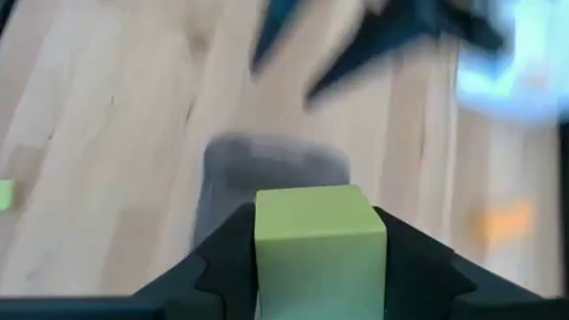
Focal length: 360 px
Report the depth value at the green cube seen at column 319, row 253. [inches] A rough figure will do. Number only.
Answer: 3
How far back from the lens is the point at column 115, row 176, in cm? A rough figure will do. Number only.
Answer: 38
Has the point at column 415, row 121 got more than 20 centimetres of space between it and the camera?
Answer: yes
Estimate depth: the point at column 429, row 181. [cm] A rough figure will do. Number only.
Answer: 45
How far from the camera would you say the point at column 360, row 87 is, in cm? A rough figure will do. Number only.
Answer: 46
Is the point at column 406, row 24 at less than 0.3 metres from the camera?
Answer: yes
